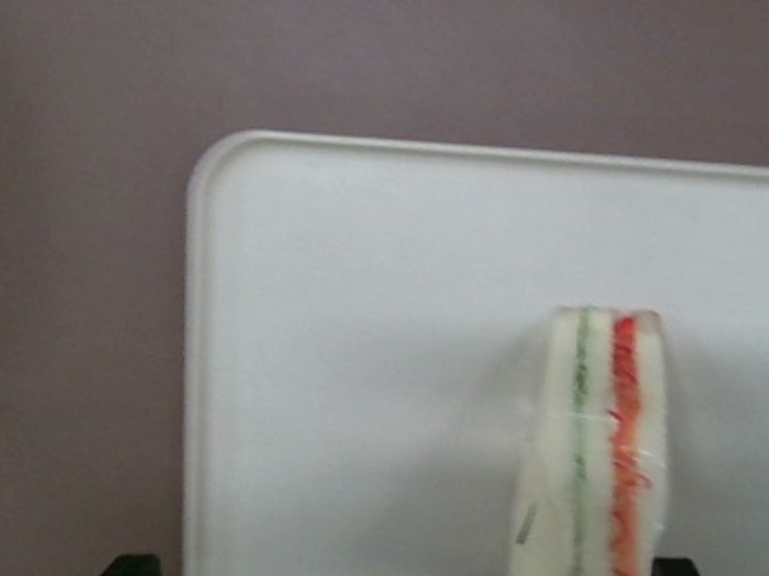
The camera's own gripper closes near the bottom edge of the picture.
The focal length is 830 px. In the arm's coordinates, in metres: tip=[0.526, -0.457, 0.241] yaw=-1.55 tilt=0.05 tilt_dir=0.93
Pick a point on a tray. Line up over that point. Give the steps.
Tray: at (375, 281)
Where the gripper would land: (467, 347)
Offset right in the image ≈ -0.042 m
Offset up in the image ≈ 0.032 m
Image right, in the arm's axes = (cos(yaw), sin(yaw)) = (cos(-1.55), sin(-1.55)) = (0.021, -1.000)
Image up, in the arm's axes = (-sin(yaw), cos(yaw)) = (1.000, 0.021)
Move = offset right × image right + offset up × image up = -0.042 × (0.021, -1.000) + 0.032 × (1.000, 0.021) = (0.031, 0.043) m
Target = tip + move = (0.526, -0.457) + (0.031, 0.043) = (0.557, -0.414) m
Distance to move = √(0.031² + 0.043²) = 0.053 m
Lined up already (within 0.02 m)? 0.053 ≥ 0.02, so no
